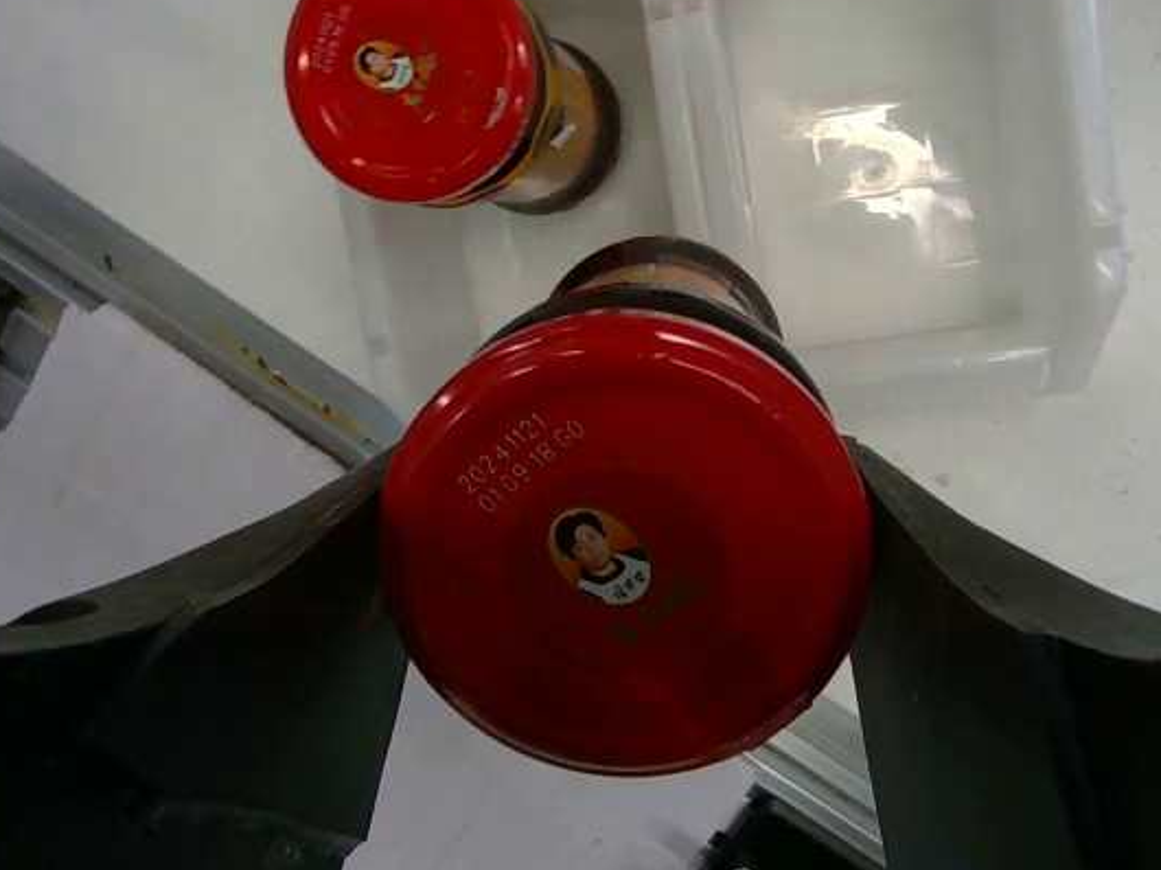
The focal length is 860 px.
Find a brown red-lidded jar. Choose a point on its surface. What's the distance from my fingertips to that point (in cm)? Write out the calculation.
Where the fingertips would meet: at (636, 459), depth ≈ 14.9 cm
Brown red-lidded jar: at (625, 524), depth ≈ 11.1 cm
Forward = object depth − fingertip depth = 11.1 − 14.9 = -3.8 cm
Right of the fingertips ≈ 0.0 cm
Down from the fingertips ≈ 0.4 cm
Straight-line distance = √(forward² + right² + down²) = √((-3.8)² + 0.0² + 0.4²) = 3.8 cm
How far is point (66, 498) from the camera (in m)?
0.402
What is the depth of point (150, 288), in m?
0.383
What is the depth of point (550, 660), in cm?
11.5
